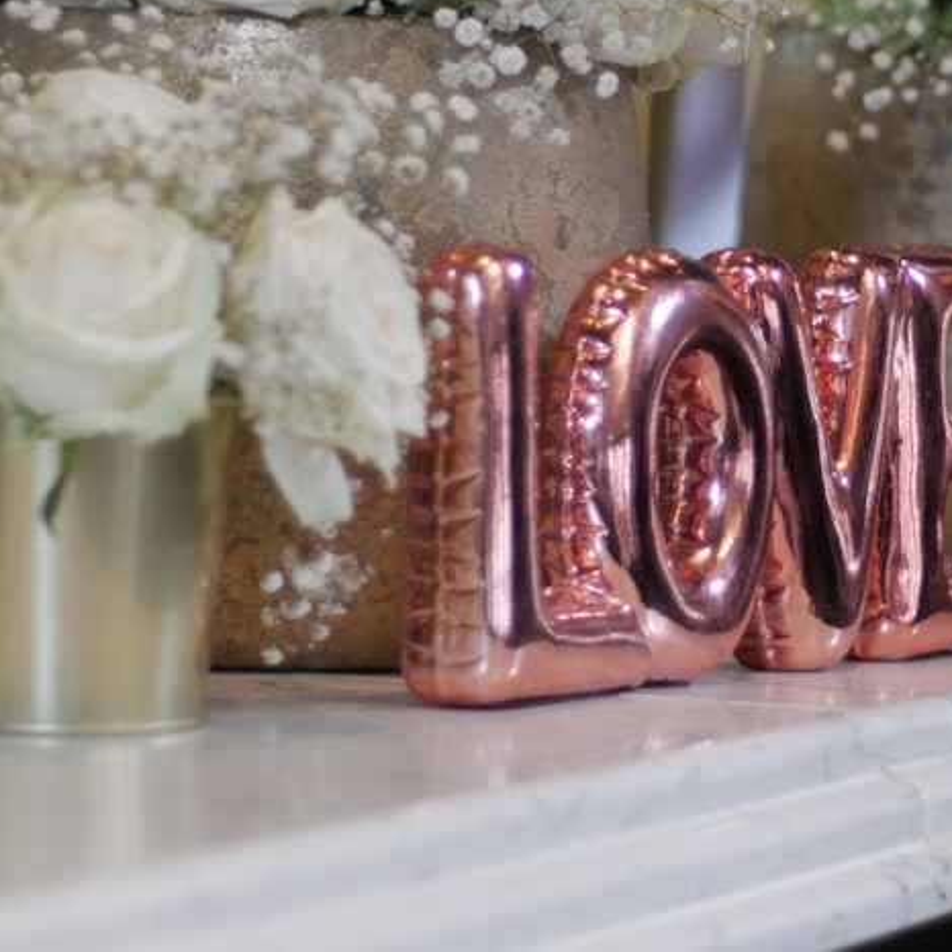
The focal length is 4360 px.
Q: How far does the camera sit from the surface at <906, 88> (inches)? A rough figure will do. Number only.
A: 53
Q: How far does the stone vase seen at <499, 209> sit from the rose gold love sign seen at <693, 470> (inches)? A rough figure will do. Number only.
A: 3
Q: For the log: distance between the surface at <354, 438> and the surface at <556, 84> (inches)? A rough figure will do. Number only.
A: 7
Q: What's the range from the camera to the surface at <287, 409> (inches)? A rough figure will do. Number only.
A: 41
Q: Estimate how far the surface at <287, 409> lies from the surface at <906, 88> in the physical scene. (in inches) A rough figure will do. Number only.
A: 14
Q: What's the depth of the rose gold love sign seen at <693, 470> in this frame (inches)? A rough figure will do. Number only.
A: 47
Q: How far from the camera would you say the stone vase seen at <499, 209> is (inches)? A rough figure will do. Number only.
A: 46
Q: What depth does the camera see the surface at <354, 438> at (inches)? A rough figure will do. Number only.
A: 41
